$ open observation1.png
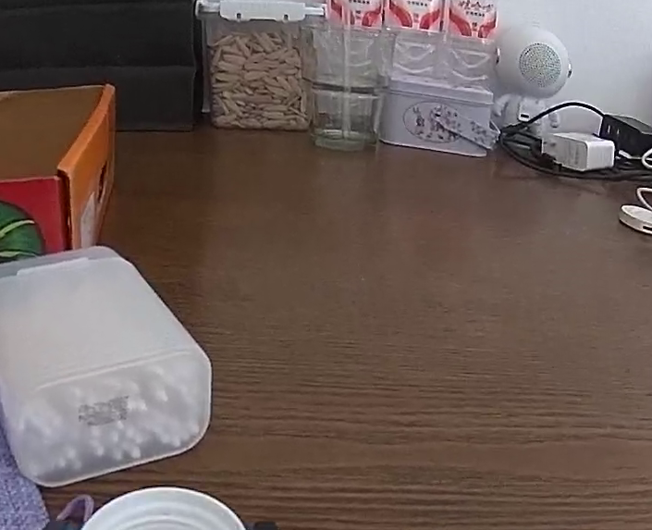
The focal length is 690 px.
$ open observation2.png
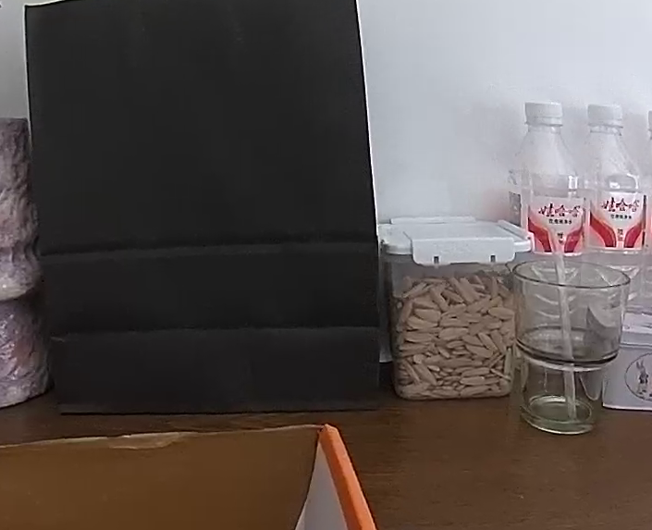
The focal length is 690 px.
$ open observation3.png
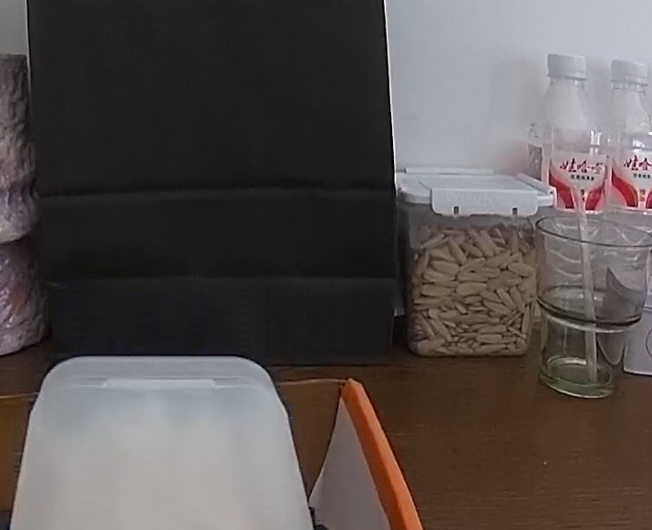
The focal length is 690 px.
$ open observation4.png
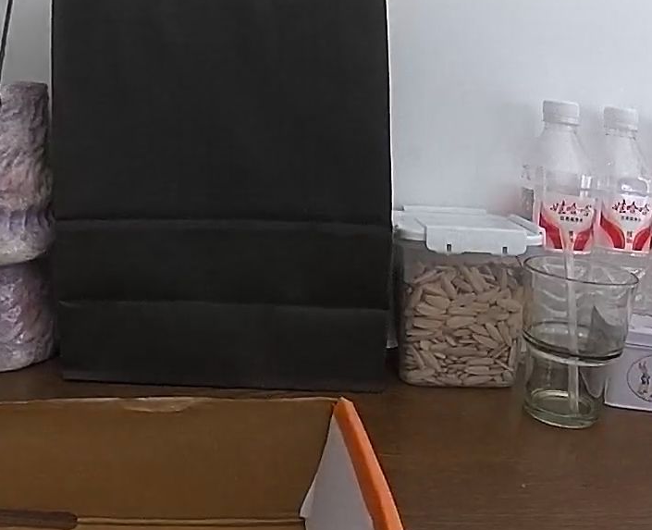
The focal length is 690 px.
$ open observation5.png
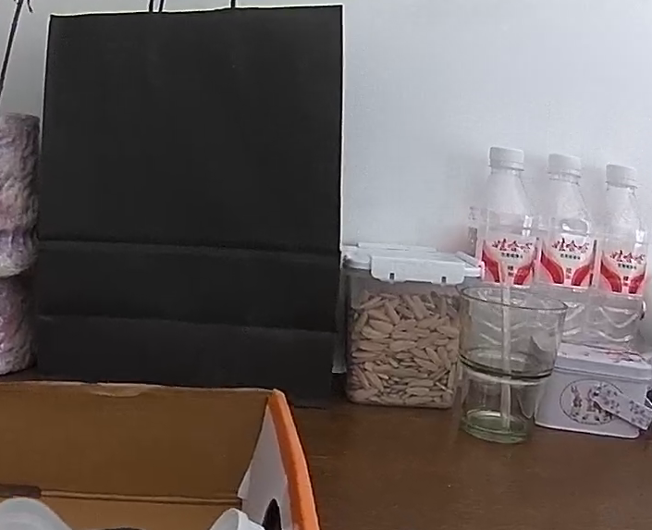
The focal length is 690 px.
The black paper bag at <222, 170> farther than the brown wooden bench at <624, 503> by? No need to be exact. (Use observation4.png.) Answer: 5 in
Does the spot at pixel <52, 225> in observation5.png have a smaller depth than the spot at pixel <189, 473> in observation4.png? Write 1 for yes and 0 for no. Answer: 0
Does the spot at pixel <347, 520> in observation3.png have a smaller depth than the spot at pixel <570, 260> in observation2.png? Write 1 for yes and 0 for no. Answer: 1
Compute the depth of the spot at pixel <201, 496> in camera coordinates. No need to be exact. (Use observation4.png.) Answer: 13 in
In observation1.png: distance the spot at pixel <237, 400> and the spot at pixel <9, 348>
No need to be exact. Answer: 3 in
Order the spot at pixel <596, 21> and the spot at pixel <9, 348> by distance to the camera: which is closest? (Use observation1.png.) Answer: the spot at pixel <9, 348>
